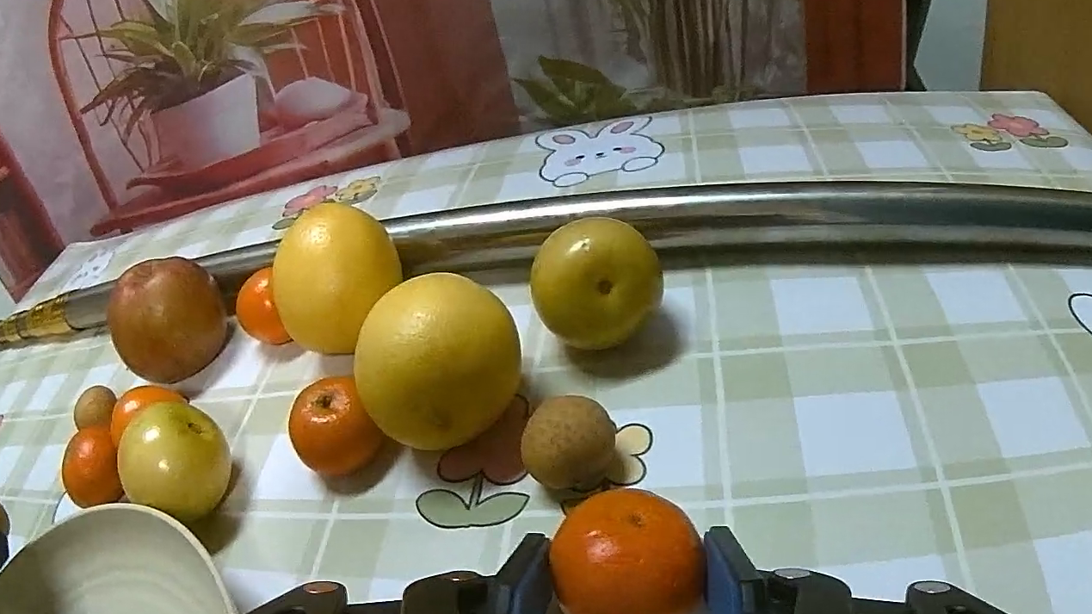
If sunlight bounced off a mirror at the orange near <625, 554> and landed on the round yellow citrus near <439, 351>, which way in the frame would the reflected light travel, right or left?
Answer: left
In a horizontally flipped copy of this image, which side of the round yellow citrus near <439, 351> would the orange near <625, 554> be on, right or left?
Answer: left
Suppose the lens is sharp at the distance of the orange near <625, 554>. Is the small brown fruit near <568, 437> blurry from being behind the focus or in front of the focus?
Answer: behind the focus
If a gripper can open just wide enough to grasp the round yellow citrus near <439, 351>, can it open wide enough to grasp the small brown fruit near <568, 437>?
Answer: yes
